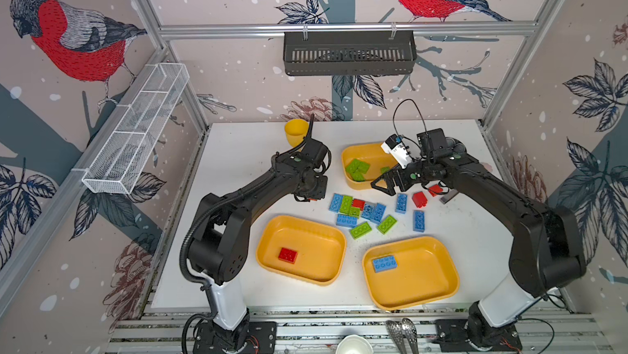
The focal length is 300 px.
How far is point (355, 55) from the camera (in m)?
1.096
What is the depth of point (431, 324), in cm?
77.4
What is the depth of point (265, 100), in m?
1.210
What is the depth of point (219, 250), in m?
0.488
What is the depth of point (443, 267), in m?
0.853
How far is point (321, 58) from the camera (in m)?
1.092
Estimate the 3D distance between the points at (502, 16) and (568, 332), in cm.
92.3
